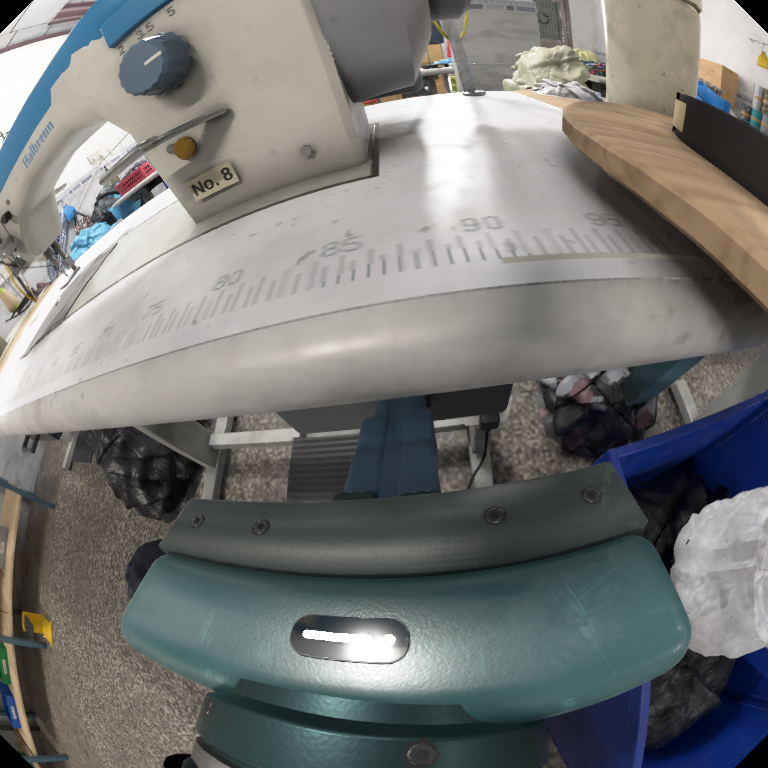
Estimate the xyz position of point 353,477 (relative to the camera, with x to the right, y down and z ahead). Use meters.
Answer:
(-0.009, 0.028, 0.092)

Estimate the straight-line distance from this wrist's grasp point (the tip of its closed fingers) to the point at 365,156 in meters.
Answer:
0.148

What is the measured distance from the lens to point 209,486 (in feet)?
2.836

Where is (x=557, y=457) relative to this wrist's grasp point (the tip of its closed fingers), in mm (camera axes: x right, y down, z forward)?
(458, 190, 588)

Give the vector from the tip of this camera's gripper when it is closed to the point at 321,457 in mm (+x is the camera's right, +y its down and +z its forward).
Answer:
(-161, 170, 581)

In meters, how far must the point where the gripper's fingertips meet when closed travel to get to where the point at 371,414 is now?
0.071

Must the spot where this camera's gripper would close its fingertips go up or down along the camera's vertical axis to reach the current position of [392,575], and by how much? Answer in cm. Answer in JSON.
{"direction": "down", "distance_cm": 2.6}

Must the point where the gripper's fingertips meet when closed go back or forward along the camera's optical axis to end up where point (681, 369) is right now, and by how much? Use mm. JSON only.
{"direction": "forward", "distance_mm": 51}

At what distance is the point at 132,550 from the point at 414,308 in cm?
143.9

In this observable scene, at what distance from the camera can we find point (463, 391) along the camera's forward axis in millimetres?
194

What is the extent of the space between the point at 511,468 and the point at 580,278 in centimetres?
78.3

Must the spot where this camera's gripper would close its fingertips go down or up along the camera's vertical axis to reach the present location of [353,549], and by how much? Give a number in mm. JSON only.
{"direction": "down", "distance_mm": 24}

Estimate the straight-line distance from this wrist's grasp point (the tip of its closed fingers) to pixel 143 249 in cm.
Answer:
25.4

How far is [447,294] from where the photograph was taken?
0.081 meters

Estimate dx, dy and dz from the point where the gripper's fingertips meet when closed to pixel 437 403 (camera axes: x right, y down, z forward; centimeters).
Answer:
(2.6, 0.5, 5.5)

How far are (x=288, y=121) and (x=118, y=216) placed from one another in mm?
2984

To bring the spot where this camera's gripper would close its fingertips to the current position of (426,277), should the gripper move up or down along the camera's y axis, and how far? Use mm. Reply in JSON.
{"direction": "up", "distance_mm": 38}

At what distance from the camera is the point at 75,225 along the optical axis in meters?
1.549

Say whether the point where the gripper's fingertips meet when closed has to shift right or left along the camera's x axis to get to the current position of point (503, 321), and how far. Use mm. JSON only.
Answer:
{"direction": "right", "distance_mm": 22}

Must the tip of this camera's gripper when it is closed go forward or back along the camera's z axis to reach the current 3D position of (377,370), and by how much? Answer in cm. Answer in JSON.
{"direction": "back", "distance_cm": 6.5}
